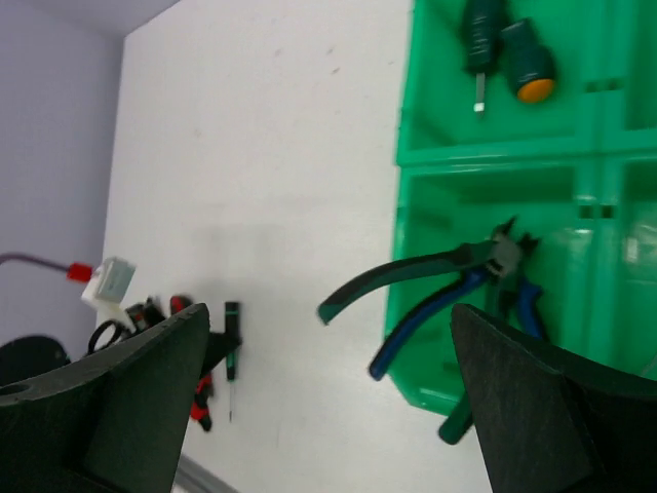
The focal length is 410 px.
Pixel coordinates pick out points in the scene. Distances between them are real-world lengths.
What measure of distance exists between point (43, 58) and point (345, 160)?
670 millimetres

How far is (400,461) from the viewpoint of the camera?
0.344 m

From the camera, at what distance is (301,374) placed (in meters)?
0.425

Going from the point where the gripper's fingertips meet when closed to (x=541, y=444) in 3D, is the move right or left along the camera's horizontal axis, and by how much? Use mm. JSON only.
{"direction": "right", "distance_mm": 47}

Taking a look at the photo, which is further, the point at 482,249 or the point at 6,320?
the point at 6,320

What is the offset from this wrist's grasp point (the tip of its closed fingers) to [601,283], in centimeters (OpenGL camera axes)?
(13.5, 0.6, -5.0)

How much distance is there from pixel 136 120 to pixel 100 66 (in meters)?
0.168

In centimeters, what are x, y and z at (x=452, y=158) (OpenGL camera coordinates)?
(7.4, 5.6, -25.0)

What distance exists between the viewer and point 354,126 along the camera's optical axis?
41.0 cm

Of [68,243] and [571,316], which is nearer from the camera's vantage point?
[571,316]

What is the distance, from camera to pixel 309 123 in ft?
1.477

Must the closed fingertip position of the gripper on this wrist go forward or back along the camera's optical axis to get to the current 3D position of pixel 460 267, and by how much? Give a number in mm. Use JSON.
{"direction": "forward", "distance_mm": 108}

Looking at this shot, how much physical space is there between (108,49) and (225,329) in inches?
26.08

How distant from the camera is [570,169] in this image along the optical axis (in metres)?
0.218

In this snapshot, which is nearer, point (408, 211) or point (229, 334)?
point (408, 211)

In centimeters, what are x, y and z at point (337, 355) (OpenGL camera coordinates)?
(0.4, -10.5, -39.8)

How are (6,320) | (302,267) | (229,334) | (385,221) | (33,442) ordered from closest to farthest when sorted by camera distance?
(33,442), (385,221), (302,267), (229,334), (6,320)

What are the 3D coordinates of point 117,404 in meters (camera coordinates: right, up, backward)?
(-0.046, -0.033, -0.086)

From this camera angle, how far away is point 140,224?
68.8 centimetres

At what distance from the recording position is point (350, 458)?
377 mm

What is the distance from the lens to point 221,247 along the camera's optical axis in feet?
1.755

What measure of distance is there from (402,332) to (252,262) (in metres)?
0.277

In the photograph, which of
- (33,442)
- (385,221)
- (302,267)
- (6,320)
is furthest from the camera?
(6,320)

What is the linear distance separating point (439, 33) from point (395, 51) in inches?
3.94

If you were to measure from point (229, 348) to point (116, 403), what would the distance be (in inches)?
16.09

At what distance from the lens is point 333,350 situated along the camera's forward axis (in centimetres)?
40.2

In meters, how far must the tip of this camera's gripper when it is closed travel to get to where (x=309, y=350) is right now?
0.285
